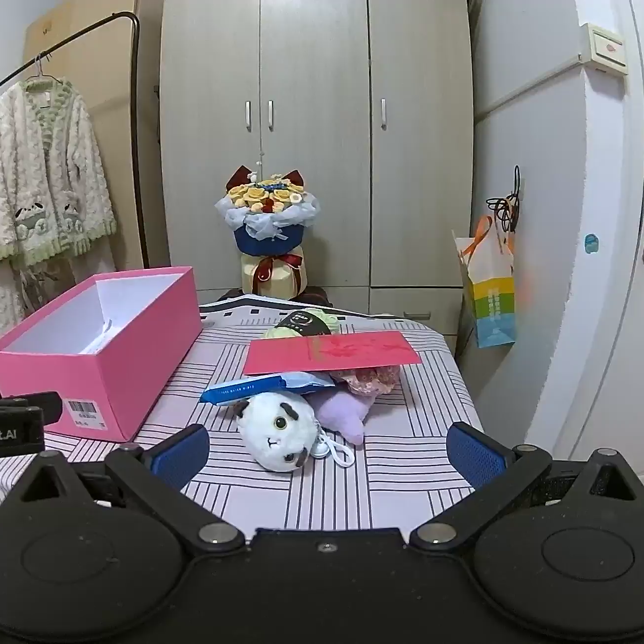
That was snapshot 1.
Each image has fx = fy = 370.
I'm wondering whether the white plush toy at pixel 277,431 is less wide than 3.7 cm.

no

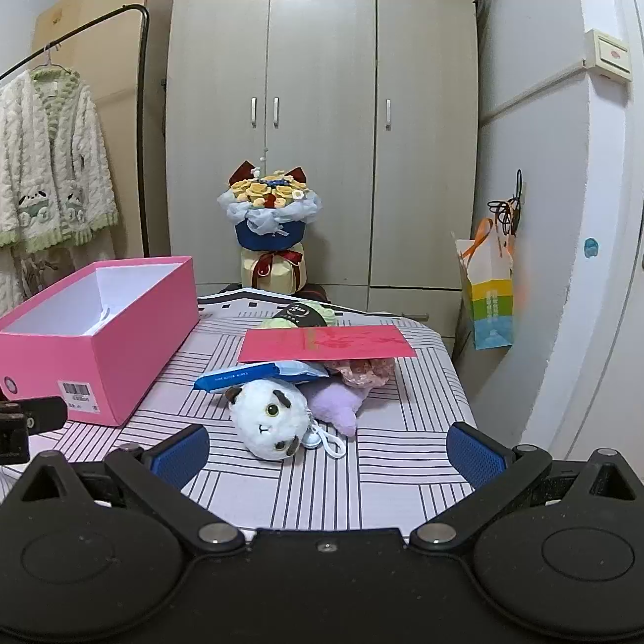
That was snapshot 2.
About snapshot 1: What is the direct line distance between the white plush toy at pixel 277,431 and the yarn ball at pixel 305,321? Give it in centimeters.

About 18.5 cm.

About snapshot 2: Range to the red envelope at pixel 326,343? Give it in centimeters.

Looks like 38.5 cm.

